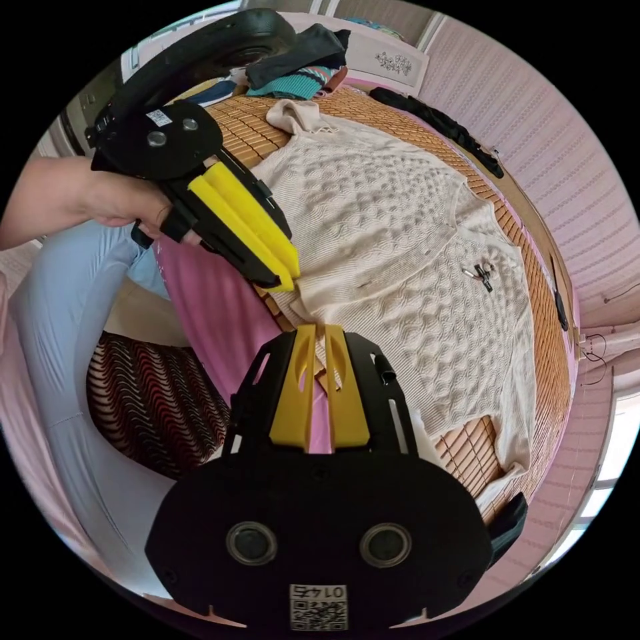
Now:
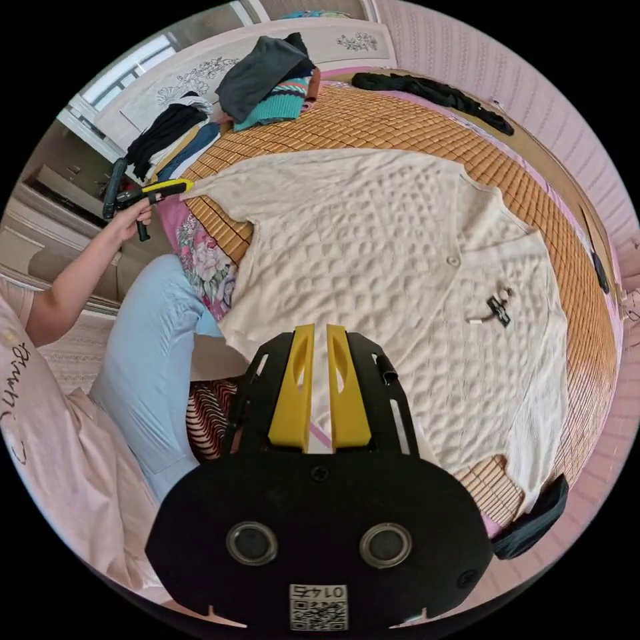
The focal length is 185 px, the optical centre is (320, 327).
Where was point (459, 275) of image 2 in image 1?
[454, 237]
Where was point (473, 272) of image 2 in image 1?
[465, 242]
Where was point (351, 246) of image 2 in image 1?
[374, 181]
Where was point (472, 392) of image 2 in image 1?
[469, 332]
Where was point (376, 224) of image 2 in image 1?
[396, 179]
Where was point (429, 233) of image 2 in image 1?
[434, 203]
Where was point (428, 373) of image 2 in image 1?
[434, 297]
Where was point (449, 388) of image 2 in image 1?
[452, 320]
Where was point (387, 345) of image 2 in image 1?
[399, 257]
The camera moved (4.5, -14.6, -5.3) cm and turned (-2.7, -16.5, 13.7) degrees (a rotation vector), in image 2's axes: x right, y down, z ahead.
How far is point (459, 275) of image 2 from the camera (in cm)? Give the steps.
Same point in image 1: (454, 237)
Lens distortion: too large to triangulate
Depth by eye ≈ 22.1 cm
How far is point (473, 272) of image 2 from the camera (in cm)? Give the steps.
Same point in image 1: (465, 242)
Lens distortion: too large to triangulate
Depth by eye ≈ 21.9 cm
